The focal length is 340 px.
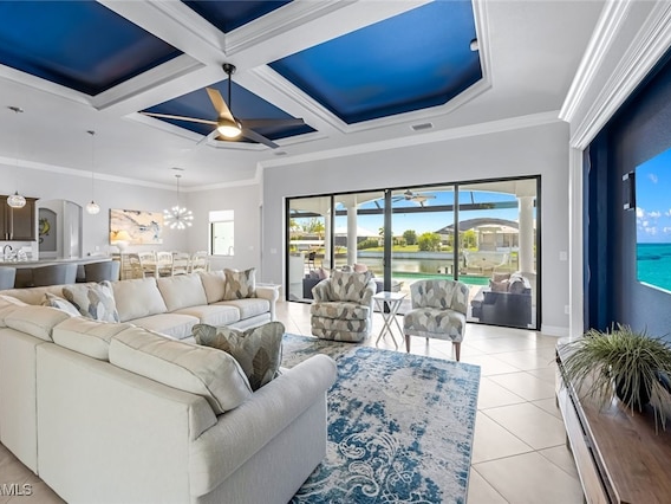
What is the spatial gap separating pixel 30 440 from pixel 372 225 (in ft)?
17.7

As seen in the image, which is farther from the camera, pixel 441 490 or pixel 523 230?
pixel 523 230

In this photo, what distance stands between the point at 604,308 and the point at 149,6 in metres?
4.58

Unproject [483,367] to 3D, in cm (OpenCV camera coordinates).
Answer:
(153, 119, 354)

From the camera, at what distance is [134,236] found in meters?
9.14

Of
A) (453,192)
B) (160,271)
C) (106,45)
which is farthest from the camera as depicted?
(160,271)

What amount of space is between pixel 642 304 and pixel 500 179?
10.1 ft

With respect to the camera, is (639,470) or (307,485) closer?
(639,470)

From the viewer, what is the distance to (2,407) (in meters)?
1.99

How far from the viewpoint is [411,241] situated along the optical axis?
6.08m

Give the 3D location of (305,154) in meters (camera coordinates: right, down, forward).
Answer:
(-0.61, -1.93, 6.70)

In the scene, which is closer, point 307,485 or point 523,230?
point 307,485

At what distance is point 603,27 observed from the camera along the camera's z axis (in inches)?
102

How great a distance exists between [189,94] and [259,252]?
5.43m

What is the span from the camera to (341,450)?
2091mm

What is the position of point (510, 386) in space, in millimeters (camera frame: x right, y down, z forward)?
(1579, 1210, 3092)

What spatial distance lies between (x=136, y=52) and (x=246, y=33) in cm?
126

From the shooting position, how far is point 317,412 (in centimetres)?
182

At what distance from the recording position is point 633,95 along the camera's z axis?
241 cm

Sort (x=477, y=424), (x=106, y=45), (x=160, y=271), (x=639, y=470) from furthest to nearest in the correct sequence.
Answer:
1. (x=160, y=271)
2. (x=106, y=45)
3. (x=477, y=424)
4. (x=639, y=470)

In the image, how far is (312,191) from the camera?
22.4 feet

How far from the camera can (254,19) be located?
114 inches

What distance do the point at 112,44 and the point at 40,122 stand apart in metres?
2.71
